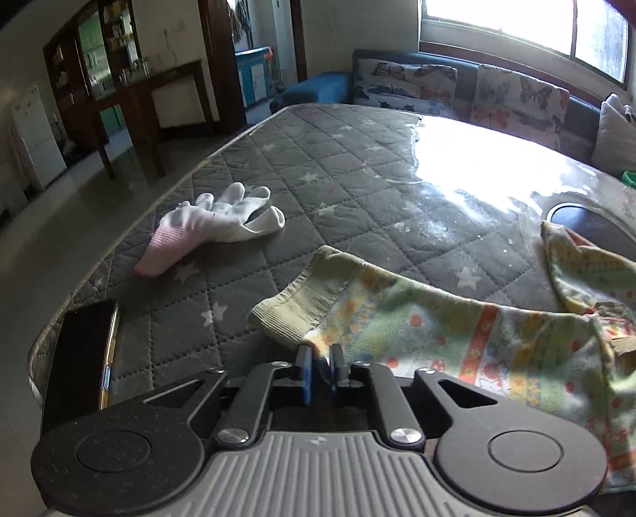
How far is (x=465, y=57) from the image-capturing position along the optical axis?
1437 millimetres

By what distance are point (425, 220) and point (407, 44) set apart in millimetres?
1913

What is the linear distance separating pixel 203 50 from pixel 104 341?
2678mm

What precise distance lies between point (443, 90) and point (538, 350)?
1.779m

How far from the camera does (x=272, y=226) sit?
0.268 meters

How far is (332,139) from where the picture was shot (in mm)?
429

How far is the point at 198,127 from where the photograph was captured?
7.862 feet

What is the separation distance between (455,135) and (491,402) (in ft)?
1.657

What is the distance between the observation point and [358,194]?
313 mm

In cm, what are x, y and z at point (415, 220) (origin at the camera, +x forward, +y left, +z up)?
(27.8, -9.4, 5.9)

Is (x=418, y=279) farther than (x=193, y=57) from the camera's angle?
No

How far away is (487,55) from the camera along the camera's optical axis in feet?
4.497

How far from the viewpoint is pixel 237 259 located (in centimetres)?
25.7

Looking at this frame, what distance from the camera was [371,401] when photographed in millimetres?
82

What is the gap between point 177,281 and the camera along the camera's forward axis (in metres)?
0.245

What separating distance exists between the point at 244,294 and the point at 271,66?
3.850 m

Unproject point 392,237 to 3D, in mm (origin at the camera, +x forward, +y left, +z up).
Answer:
(263, -66, 39)

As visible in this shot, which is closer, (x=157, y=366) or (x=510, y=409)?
(x=510, y=409)

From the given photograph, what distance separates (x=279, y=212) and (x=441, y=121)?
0.434 m

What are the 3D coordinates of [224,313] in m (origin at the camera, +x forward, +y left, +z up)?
(0.218, 0.073, -0.026)

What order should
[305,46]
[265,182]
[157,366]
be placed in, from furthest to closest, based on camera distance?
[305,46], [265,182], [157,366]

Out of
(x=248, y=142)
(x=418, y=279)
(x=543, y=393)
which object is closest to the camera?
(x=543, y=393)
